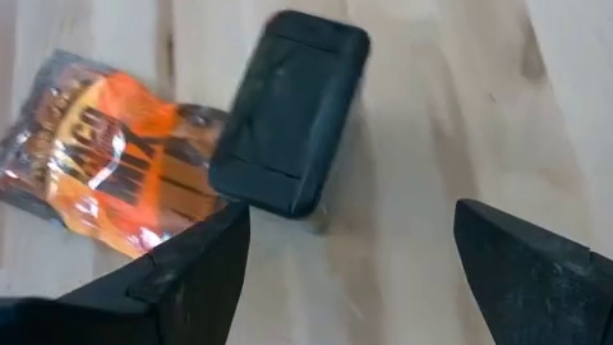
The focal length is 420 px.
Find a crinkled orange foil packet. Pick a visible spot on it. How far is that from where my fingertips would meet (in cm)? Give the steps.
Where the fingertips would meet: at (347, 220), depth ≈ 11.0 cm
Crinkled orange foil packet: at (100, 161), depth ≈ 18.2 cm
Ahead = object depth − fingertip depth = 18.2 − 11.0 = 7.2 cm
Right of the fingertips ≈ -10.3 cm
Down from the fingertips ≈ -1.3 cm
Total distance = √(ahead² + right² + down²) = √(7.2² + (-10.3)² + (-1.3)²) = 12.6 cm
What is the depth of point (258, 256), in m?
0.184
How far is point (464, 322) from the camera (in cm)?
17.2
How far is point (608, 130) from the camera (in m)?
0.186
